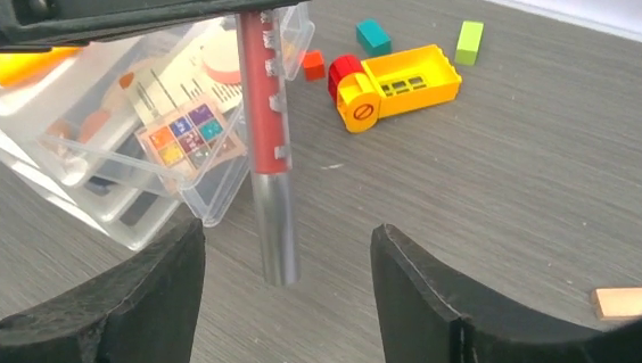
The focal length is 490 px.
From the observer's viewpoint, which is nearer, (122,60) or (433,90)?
(122,60)

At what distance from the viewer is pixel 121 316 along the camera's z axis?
0.254ft

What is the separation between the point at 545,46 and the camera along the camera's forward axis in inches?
24.08

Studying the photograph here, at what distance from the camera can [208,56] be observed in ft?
1.444

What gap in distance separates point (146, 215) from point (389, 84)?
321 millimetres

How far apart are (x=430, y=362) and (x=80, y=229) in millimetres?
547

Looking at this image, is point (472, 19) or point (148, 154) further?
point (472, 19)

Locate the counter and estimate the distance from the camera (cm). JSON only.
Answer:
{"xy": [502, 191], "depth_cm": 51.3}

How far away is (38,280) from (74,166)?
0.192 m

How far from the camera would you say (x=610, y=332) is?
44mm

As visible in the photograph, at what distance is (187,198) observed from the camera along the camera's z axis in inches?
13.71

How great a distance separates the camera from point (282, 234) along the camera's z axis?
0.526 feet

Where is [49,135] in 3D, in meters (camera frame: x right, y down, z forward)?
(-0.209, -0.035, 0.367)

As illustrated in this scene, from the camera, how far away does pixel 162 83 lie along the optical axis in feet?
1.460

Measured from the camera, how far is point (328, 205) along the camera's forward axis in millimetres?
527

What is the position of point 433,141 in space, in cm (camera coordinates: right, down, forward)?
(12.4, -4.4, 55.5)

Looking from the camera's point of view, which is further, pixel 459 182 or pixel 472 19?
pixel 472 19

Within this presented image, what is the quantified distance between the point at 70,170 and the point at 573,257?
45.9 centimetres
